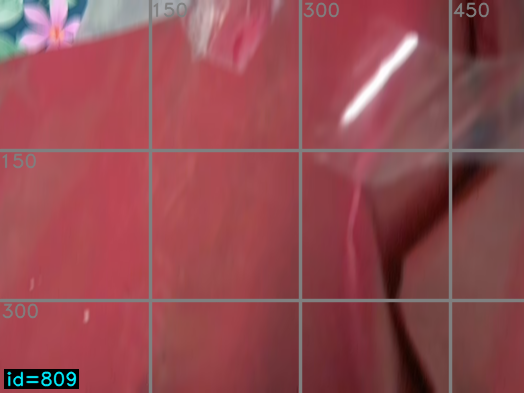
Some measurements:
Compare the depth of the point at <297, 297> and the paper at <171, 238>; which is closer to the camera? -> point at <297, 297>
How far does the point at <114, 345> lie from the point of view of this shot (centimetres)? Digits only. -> 11.8
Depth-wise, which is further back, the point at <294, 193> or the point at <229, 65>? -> point at <229, 65>
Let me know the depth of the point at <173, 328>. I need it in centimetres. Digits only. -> 10.0
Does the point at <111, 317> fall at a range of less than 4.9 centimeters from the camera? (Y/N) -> N.
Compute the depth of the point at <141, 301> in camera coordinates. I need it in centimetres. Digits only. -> 11.4
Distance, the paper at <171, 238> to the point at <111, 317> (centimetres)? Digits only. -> 2.6
